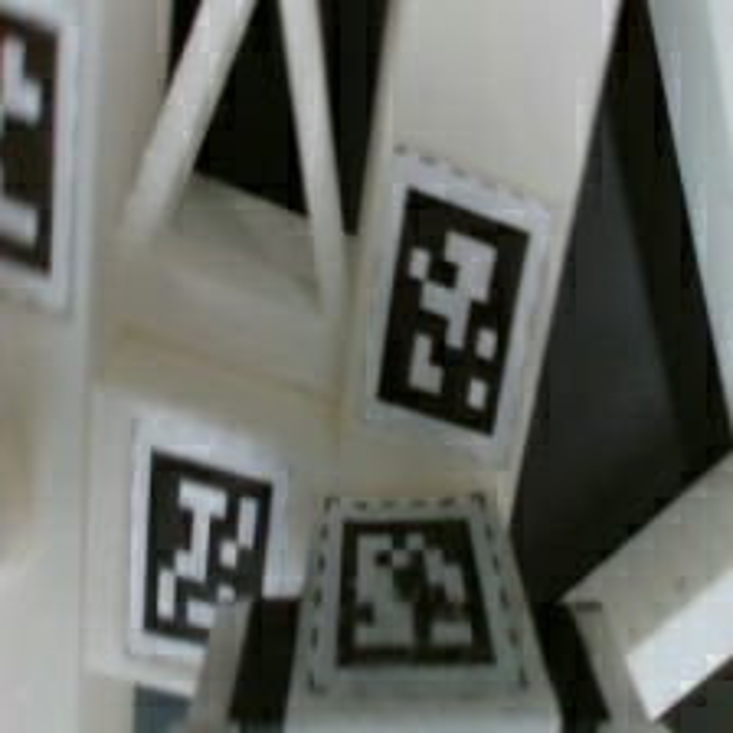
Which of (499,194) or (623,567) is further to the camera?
(623,567)

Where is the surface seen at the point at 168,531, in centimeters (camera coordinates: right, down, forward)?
(-3.4, 1.6, 8.6)

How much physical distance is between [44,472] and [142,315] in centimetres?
2.0

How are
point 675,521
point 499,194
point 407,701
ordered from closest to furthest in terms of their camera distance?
1. point 407,701
2. point 499,194
3. point 675,521

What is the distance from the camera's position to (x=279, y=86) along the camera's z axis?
0.168 m

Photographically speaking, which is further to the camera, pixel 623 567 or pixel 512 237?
pixel 623 567

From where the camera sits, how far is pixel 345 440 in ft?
0.277

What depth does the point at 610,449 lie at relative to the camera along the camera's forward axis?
0.650ft

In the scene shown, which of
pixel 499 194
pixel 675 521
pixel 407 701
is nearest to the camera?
pixel 407 701

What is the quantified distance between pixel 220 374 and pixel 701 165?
0.486ft

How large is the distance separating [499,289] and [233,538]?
0.049 meters

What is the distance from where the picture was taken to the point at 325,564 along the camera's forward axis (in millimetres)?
71

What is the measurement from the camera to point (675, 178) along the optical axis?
0.180 metres

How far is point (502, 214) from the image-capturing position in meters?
0.079

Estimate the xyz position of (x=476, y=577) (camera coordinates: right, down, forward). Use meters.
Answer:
(0.014, 0.016, 0.068)

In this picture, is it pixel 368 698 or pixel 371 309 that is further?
pixel 371 309

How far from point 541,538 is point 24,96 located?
18.5 centimetres

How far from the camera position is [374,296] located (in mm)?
80

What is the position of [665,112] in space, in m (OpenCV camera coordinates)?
(0.099, -0.047, 0.175)

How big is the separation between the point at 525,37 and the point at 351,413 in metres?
0.041

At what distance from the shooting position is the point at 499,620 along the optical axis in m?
0.063

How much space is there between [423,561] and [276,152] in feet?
0.395

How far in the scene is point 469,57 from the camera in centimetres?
7.4
